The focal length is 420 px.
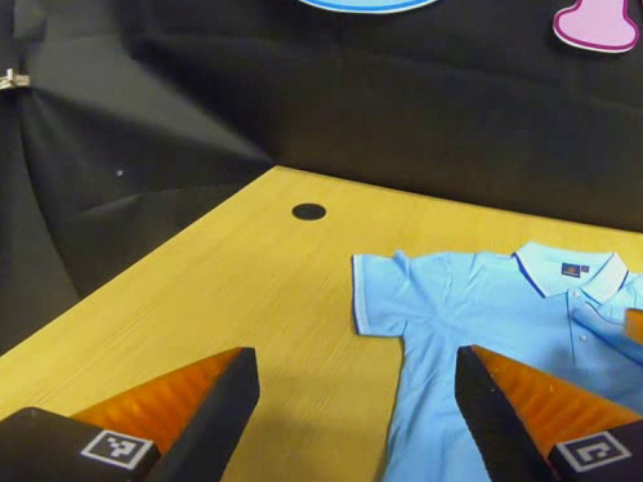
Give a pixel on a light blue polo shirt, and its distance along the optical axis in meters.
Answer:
[498, 316], 0.412 meters

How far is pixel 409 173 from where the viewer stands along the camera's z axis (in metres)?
0.656

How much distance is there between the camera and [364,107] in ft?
1.896

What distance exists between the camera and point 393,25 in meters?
0.456

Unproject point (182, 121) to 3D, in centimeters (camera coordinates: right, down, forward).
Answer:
(-24.6, -22.3, 66.7)

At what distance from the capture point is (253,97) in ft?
2.050

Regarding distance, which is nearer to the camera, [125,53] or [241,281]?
[241,281]

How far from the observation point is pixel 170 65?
0.608 meters

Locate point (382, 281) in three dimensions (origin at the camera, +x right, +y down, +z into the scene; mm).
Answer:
(68, 54, 476)

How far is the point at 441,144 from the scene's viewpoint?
1.915 feet

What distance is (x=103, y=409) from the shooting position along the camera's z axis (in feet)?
0.347

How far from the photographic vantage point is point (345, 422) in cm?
31.3

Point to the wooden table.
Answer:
(206,289)

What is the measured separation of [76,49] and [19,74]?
0.113 meters

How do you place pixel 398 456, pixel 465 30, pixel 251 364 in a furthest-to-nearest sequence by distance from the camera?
pixel 465 30
pixel 398 456
pixel 251 364

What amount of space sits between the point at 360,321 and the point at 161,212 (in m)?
0.510

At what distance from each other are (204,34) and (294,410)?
1.928 ft

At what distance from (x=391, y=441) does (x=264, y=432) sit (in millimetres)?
98

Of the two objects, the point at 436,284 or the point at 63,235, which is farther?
the point at 63,235
